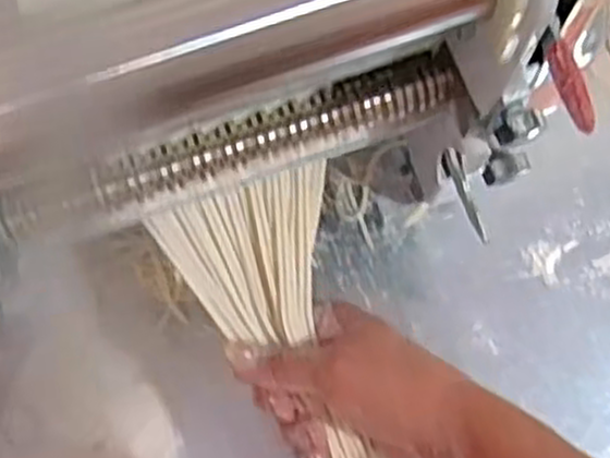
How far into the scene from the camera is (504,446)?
1.429 ft

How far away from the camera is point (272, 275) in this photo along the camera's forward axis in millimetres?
506

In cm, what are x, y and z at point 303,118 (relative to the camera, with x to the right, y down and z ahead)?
(-0.1, -5.9, 45.8)

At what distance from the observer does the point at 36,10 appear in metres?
0.353

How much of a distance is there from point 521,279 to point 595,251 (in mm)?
63

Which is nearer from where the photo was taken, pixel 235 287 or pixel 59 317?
pixel 235 287

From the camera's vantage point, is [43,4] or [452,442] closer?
[43,4]

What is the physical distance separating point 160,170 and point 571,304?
342 millimetres

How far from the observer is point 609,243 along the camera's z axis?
0.657 metres

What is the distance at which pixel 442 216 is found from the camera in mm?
648

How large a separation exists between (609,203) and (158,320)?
35.0 centimetres

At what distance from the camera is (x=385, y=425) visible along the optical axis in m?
0.460

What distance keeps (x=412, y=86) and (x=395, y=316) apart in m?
0.224

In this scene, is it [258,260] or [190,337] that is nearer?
[258,260]

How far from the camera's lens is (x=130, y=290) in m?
0.625

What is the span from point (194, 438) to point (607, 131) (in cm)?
38.8

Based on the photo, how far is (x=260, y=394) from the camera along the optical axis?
513 mm

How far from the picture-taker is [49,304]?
0.619 metres

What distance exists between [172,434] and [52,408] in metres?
0.090

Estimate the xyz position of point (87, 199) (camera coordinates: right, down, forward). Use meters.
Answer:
(-0.115, -0.016, 0.452)

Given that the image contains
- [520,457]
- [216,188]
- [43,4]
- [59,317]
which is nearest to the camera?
[43,4]

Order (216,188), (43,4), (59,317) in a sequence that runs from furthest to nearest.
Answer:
(59,317)
(216,188)
(43,4)

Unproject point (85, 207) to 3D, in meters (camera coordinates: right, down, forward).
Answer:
(-0.116, -0.011, 0.455)
